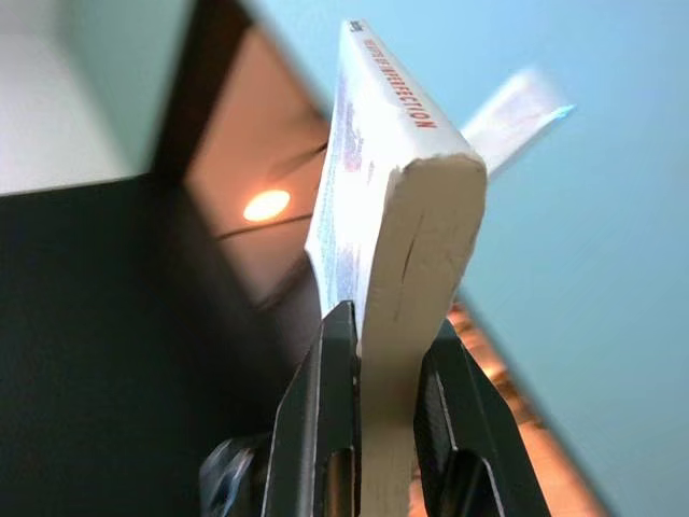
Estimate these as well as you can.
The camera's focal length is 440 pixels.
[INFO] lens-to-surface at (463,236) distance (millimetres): 65
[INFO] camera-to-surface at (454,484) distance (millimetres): 68
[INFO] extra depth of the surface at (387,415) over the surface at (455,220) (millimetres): 20
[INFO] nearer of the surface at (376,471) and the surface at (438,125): surface at (438,125)
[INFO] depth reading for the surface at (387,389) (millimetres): 81
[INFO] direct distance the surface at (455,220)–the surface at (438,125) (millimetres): 17
